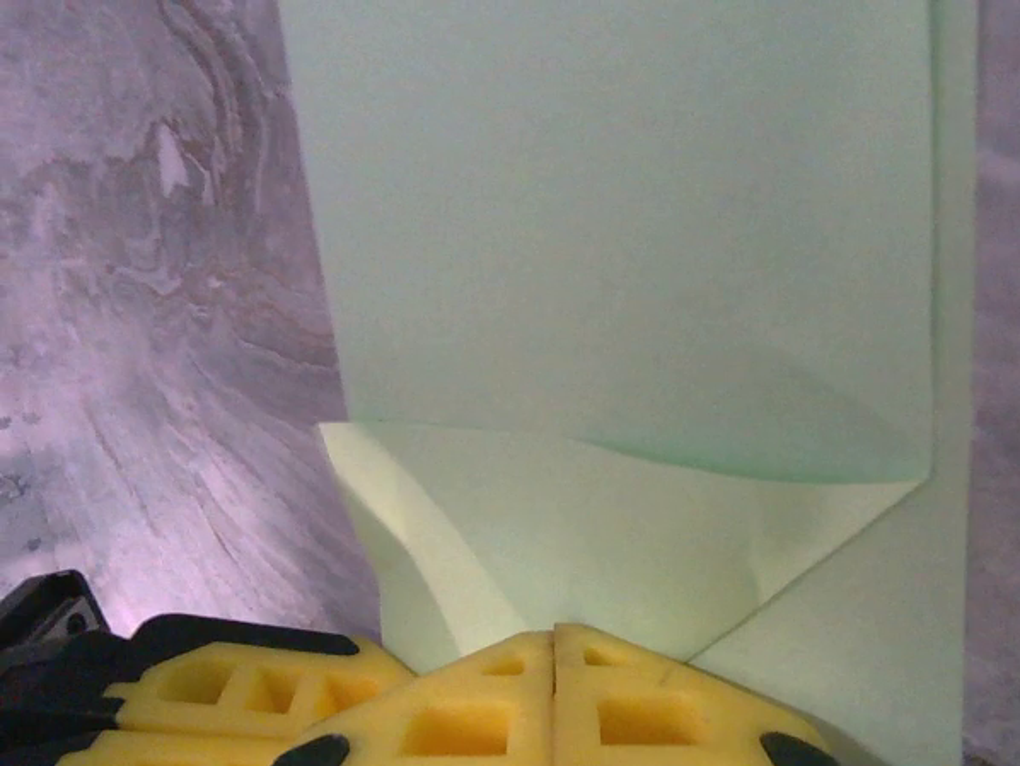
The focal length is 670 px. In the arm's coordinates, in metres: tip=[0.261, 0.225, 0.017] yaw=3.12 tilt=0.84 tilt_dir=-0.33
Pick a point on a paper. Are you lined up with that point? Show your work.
Paper: at (626, 239)
Spot straight below the gripper: (570, 654)
Error right in the picture ≈ 0.012 m
Error up in the picture ≈ 0.057 m
Picture right, in the arm's axes = (cos(yaw), sin(yaw)) = (cos(3.12), sin(3.12)) = (-1.000, 0.022)
Picture up, in the arm's axes = (-sin(yaw), cos(yaw)) = (-0.022, -1.000)
Move = error right × picture right + error up × picture up = 0.012 × (-1.000, 0.022) + 0.057 × (-0.022, -1.000) = (-0.013, -0.057) m
Goal = tip + move = (0.261, 0.225) + (-0.013, -0.057) = (0.248, 0.168) m
Length of the move = √((-0.013)² + (-0.057)²) = 0.058 m
Lined up (within 0.02 m)? 0.058 ≥ 0.02, so no
